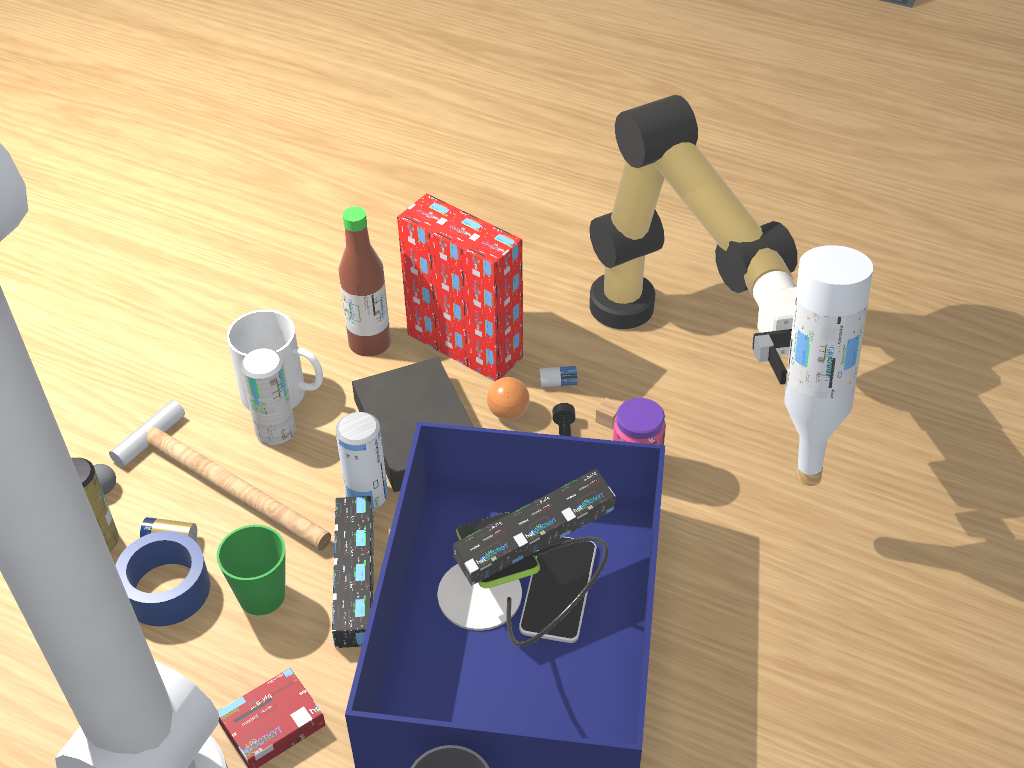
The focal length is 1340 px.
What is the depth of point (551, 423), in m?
1.78
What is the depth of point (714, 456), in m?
1.74
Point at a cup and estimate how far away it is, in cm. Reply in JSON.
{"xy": [254, 560], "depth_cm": 159.4}
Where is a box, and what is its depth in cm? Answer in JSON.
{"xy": [533, 526], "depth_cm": 152.3}
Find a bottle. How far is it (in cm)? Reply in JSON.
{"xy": [825, 348], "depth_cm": 143.6}
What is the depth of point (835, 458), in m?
1.74
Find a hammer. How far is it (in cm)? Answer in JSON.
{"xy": [214, 474], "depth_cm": 169.8}
